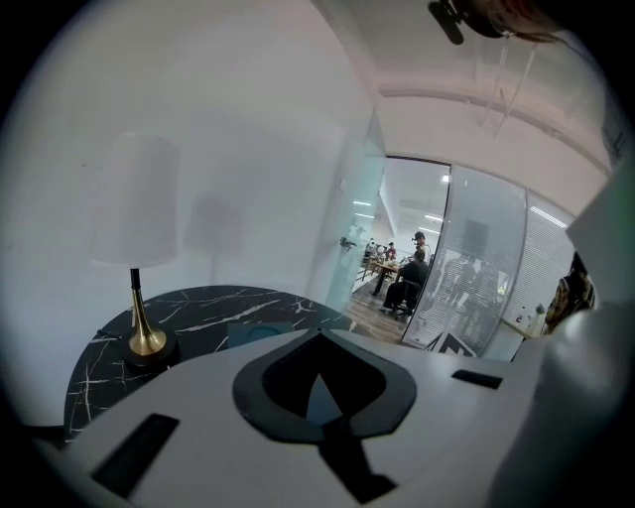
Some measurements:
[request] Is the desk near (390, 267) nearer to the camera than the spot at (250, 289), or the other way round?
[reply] The spot at (250, 289) is in front.
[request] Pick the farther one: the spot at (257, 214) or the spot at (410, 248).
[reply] I think the spot at (410, 248).
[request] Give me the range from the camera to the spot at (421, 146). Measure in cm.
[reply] Approximately 145 cm.
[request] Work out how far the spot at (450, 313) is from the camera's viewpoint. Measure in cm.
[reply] About 144 cm.
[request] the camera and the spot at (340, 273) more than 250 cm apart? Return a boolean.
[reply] False
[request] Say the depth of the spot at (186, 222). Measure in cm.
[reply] It's about 39 cm away.
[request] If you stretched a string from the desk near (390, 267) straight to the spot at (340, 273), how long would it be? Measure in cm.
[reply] 206 cm or so.
